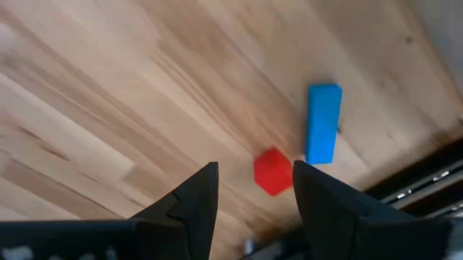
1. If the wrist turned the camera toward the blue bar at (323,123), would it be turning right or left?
right
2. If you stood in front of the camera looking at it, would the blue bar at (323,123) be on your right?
no
